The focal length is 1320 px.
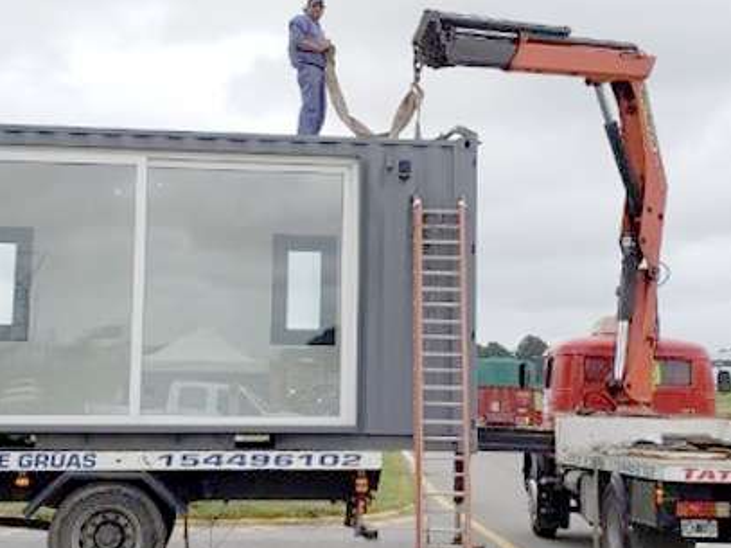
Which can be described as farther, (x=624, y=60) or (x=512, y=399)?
(x=512, y=399)

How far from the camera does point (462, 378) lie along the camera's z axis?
10.4 metres

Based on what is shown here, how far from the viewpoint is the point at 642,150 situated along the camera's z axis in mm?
14313

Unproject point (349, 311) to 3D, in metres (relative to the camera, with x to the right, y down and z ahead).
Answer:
(-0.13, 0.31, 10.74)

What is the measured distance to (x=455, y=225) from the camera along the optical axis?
10.7 m

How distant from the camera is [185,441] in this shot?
10582 mm

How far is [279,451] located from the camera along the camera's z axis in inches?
416

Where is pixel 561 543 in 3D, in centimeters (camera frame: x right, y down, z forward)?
(221, 304, 1495)

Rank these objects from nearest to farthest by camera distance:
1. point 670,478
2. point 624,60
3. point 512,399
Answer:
point 670,478 → point 624,60 → point 512,399

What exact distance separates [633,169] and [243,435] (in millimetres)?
5946

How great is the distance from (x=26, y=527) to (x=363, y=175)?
4009 mm

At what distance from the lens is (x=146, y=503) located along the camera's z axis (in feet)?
34.5

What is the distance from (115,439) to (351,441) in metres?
1.88

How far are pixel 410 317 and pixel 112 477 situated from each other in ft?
8.88

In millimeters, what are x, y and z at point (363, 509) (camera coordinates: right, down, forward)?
(-15, 1969, 11066)

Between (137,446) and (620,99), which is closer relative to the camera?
(137,446)

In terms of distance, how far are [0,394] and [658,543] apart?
207 inches

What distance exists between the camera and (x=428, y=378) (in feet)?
34.8

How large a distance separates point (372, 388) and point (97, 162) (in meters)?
2.88

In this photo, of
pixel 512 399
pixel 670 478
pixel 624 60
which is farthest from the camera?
pixel 512 399

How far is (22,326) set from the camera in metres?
10.6

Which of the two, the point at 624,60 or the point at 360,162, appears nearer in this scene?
the point at 360,162

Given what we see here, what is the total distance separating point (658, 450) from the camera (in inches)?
437
